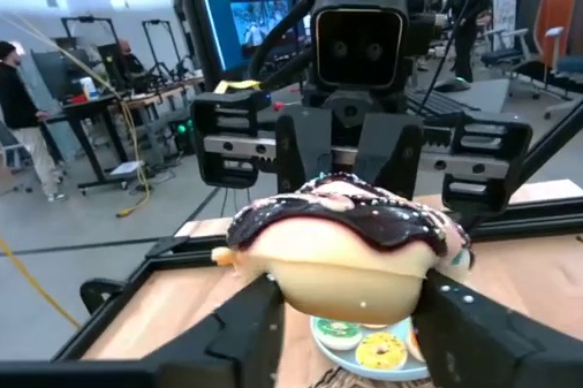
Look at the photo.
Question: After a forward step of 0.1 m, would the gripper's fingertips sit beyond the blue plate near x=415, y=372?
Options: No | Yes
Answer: No

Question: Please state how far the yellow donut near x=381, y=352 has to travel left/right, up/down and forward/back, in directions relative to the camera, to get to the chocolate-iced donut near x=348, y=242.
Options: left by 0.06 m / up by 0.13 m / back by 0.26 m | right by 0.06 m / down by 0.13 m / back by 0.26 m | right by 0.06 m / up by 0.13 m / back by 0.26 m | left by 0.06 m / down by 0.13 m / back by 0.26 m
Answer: left by 0.06 m / up by 0.13 m / back by 0.26 m

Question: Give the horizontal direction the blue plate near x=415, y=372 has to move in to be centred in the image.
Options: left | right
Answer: left

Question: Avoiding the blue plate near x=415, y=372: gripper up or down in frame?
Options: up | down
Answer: up

